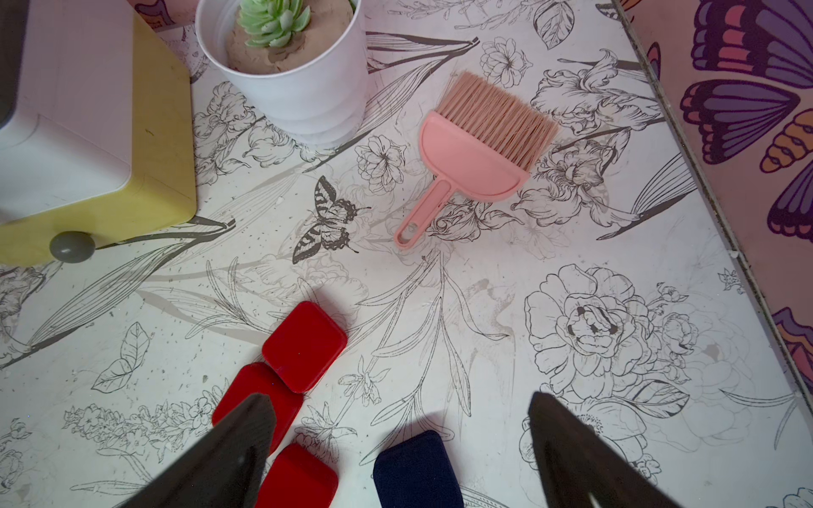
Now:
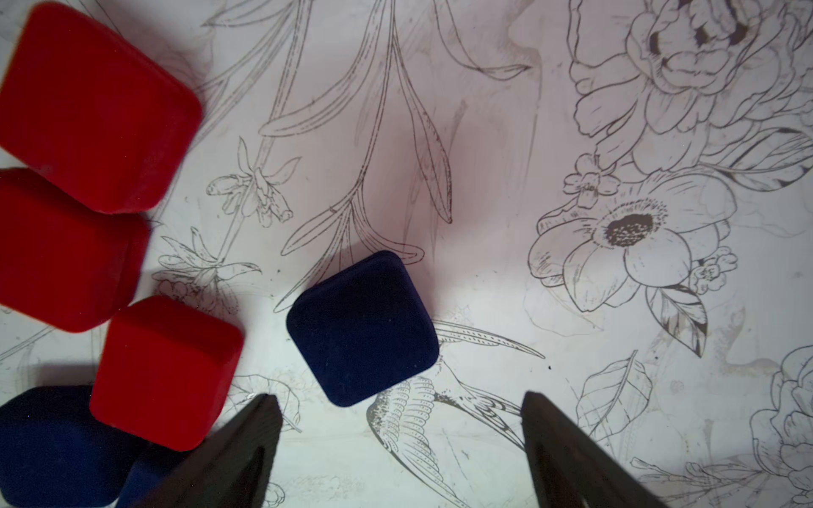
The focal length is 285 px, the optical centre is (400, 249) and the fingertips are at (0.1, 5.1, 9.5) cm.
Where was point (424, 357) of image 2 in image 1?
[455, 504]
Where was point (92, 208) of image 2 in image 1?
[289, 389]
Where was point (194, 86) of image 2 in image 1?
[345, 329]
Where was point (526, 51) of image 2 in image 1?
[506, 328]
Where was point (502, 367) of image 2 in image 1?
out of view
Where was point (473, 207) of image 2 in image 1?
[483, 408]
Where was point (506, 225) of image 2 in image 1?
[503, 422]
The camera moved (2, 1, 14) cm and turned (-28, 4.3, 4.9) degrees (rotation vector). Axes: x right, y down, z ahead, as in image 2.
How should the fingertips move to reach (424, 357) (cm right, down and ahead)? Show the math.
Match in image 1: (455, 504)
Lens distortion: small, but non-square pixels can throw off triangulation
Estimated depth ≈ 12.9 cm
Right of the camera ≈ 1.1 cm
Down from the camera ≈ 4.5 cm
From the fingertips = (right, down, depth) − fingertips = (1.1, 4.5, 12.9) − (0.1, 5.1, 9.5) = (1.0, -0.6, 3.4) cm
Between the fingers? no
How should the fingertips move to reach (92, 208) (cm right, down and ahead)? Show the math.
Match in image 1: (289, 389)
Lens distortion: small
Without the rotation = (289, 389) rotated by (28, -4.3, -4.9) degrees = (283, 250)
Parallax in x = 283 − 92 = 191 px
Pixels from centre = 283 − 400 = -117 px
Depth = (focal length × move right − pixels from centre × move ahead) / parallax = (285 × 2 − (-117) × 14) / 191 = (570 − (-1638)) / 191 = 2208 / 191 = 11.6 cm
Right of the camera ≈ -12.6 cm
Down from the camera ≈ -1.5 cm
From the fingertips = (right, down, depth) − fingertips = (-12.6, -1.5, 11.6) − (0.1, 5.1, 9.5) = (-12.7, -6.6, 2.1) cm
Between the fingers? no
